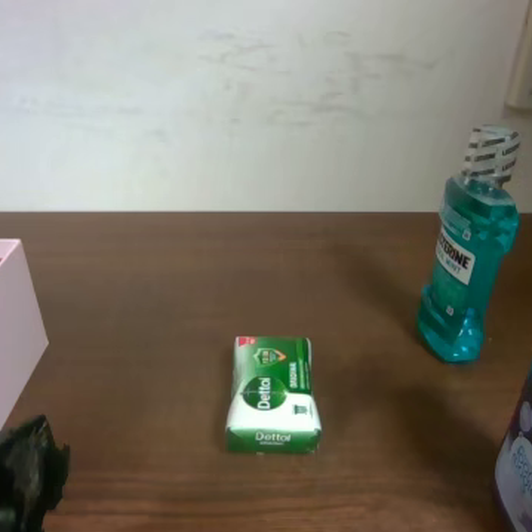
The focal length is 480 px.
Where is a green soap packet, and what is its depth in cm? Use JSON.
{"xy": [271, 424], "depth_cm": 28.5}
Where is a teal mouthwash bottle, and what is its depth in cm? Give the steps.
Location: (479, 212)
Opposite edges: (448, 360), (498, 126)
Apparent size = √((498 − 448)² + (360 − 126)²) = 239 px
True size ≈ 17.6 cm
Depth = focal length × true size / apparent size = 480 × 17.6 / 239 = 35.3 cm
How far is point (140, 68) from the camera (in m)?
0.536
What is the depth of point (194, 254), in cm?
52.4
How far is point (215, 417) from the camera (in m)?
0.322
